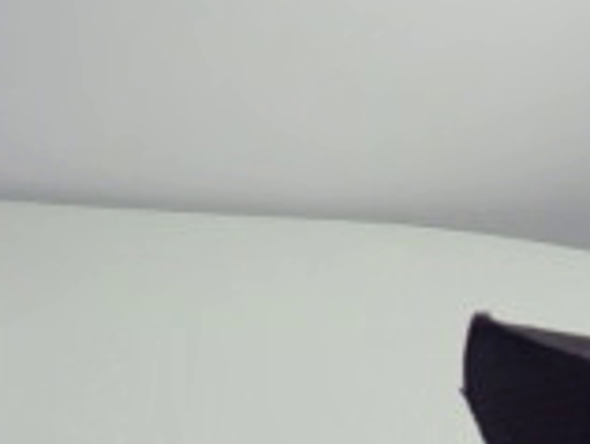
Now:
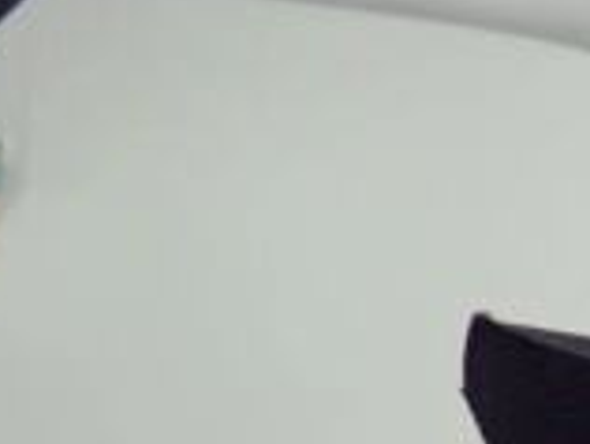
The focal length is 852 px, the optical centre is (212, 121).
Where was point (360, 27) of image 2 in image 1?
[195, 219]
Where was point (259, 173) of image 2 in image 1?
[102, 319]
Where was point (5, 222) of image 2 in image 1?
out of view
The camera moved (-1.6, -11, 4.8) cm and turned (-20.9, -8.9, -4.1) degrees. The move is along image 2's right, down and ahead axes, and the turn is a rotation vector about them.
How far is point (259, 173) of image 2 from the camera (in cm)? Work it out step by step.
In image 1: (102, 319)
Lens distortion: too large to triangulate
Depth ≈ 52.5 cm
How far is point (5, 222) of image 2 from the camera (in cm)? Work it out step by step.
In image 1: out of view, so can't triangulate
Depth ≈ 47.3 cm
